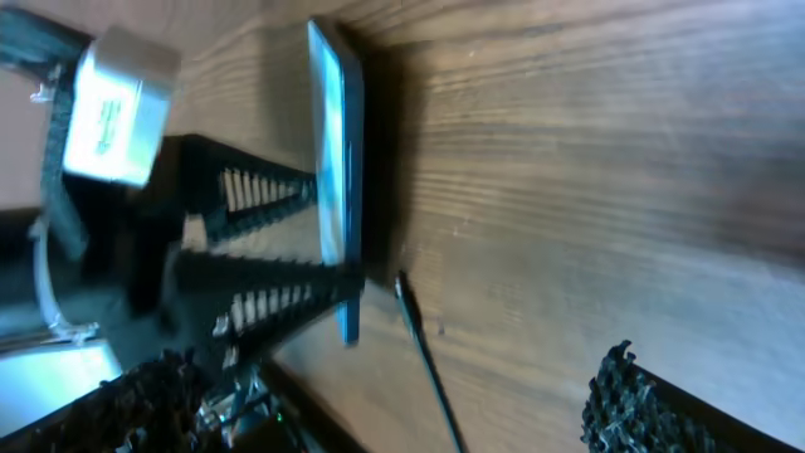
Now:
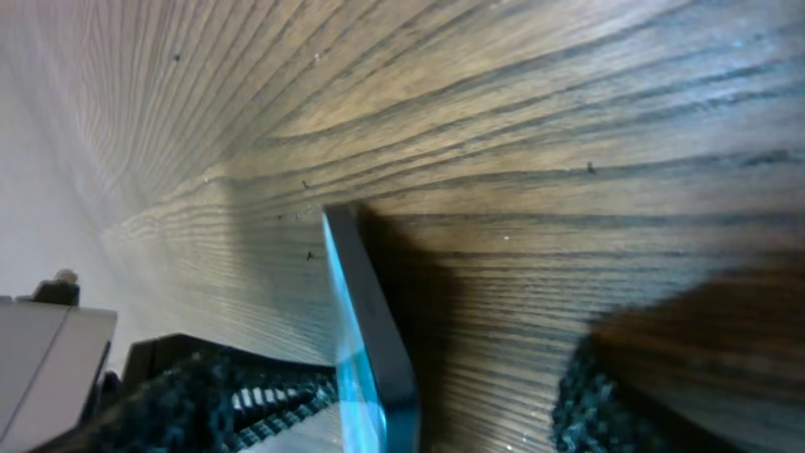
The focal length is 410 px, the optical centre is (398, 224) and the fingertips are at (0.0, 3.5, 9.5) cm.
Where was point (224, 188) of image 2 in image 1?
[259, 38]
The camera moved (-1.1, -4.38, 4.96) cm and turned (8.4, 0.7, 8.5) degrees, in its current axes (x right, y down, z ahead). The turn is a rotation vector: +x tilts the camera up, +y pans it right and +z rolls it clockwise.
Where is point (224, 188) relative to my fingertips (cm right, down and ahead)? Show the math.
In image 1: (259, 38)
Lens distortion: small
Without the rotation = (259, 38) rotated by (-8.4, -0.7, -8.5) degrees = (240, 127)
Parallax in y = 127 − 188 = -61 px
Pixels from centre = 127 − 224 = -97 px
Depth = (focal length × move down − pixels from centre × move ahead) ÷ parallax = (410 × (-4.38) − (-97) × 4.96) ÷ (-61) = (-1795.8 − (-481.12)) ÷ (-61) = -1314.68 ÷ (-61) = 21.6 cm
Right of the camera = (x − centre x) × depth ÷ focal length = (224 − 398) × 21.6 ÷ 410 = -9.2 cm
Down from the camera = (y − centre y) × depth ÷ focal length = (188 − 224) × 21.6 ÷ 410 = -1.9 cm
Offset = (right, down, depth) − fingertips = (-9.2, -1.9, 21.6) − (0.0, 3.5, 9.5) = (-9.2, -5.4, 12.1) cm
Is that point where the fingertips would close? no
